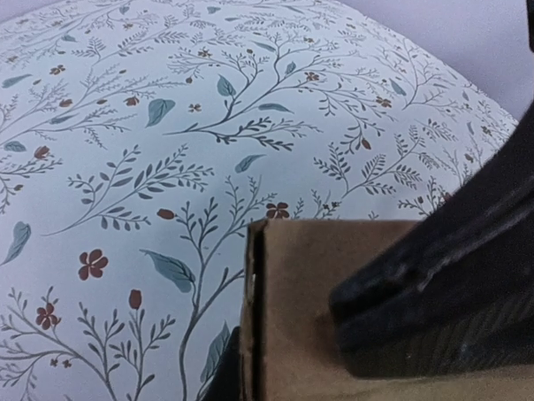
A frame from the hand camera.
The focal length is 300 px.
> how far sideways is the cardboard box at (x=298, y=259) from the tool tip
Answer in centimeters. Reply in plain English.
For the cardboard box: 0.8 centimetres right.
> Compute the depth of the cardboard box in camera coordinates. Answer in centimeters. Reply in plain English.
I'd say 5.5 centimetres.
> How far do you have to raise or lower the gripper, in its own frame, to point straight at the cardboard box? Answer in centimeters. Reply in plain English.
5.1 centimetres up in the wrist view.
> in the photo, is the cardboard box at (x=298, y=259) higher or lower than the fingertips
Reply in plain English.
The cardboard box at (x=298, y=259) is higher in the photo.
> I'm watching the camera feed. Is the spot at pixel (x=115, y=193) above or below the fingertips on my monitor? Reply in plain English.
In the picture, the spot at pixel (x=115, y=193) is above the fingertips.
